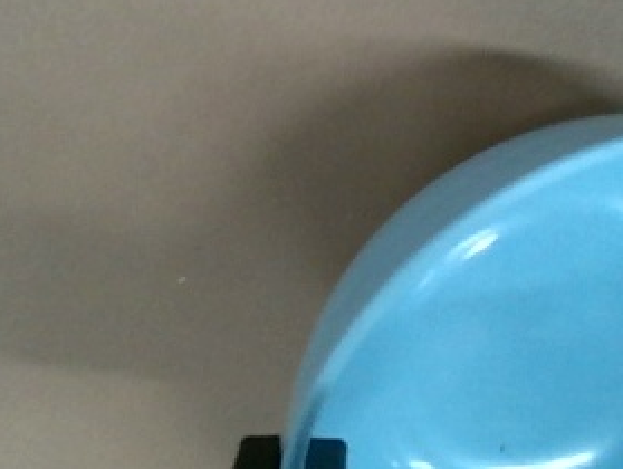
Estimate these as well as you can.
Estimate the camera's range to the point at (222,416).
21.7 centimeters
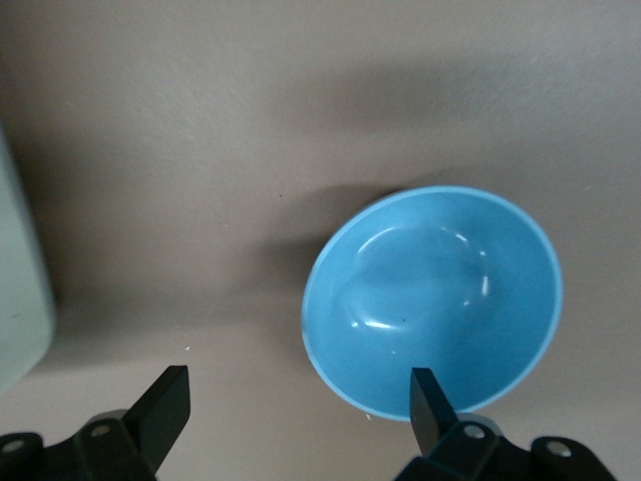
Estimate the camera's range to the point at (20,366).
21.0 centimeters
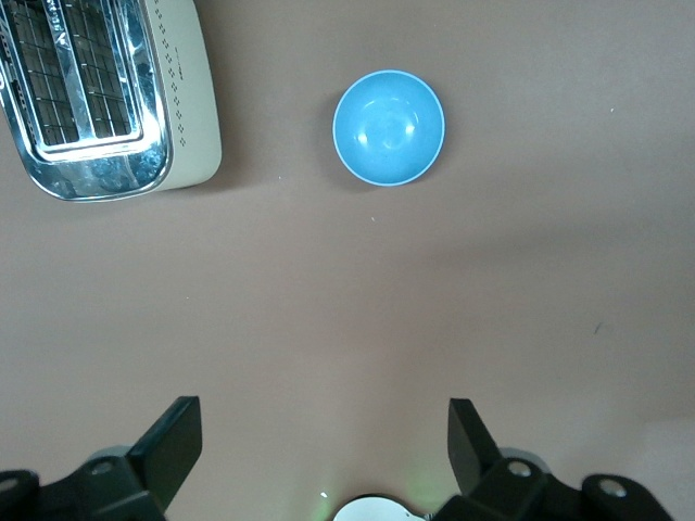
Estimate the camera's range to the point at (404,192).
58.3 centimeters
